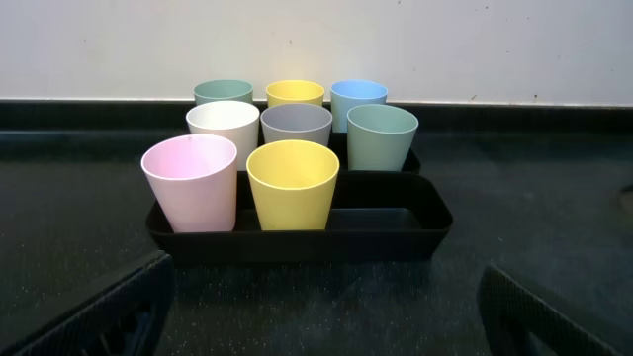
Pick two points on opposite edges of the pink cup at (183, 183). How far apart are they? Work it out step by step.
Physical span ≈ 6.8 cm
Edge pixels: (149, 183), (235, 183)
Span in pixels = 235 − 149 = 86 px
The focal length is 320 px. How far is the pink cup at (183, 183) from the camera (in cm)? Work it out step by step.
Distance from the camera = focal length × physical span / span in pixels = 320 × 6.8 / 86 = 25.3 cm
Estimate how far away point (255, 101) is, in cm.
46.1
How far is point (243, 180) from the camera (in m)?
0.322
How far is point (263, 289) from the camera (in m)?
0.259
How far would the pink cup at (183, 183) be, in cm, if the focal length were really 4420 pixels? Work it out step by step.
Distance from the camera = focal length × physical span / span in pixels = 4420 × 6.8 / 86 = 349.5 cm
